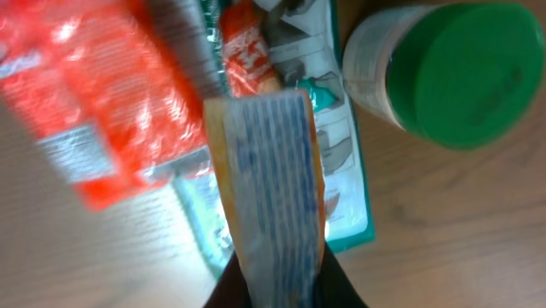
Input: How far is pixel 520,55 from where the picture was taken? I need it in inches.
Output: Around 5.4in.
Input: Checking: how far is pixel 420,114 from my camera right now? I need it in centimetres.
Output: Around 13.8cm.
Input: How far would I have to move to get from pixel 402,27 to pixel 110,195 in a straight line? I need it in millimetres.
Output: Around 187mm.
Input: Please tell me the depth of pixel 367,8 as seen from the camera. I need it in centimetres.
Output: Around 19.6cm.
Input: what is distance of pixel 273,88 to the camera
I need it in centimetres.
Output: Around 18.3cm.
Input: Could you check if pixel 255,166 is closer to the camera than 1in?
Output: Nope.
